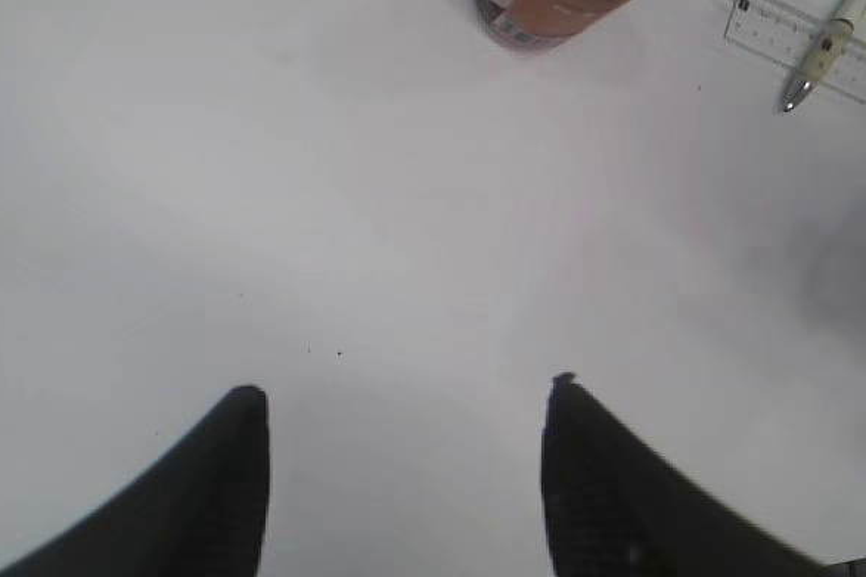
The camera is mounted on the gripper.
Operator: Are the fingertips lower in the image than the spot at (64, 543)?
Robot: no
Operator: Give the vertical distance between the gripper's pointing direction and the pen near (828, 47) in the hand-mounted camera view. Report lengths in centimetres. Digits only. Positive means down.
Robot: -3.4
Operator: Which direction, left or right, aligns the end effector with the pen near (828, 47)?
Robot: right
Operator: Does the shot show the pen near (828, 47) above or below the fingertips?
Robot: above
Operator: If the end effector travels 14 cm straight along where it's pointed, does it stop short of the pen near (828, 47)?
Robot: yes
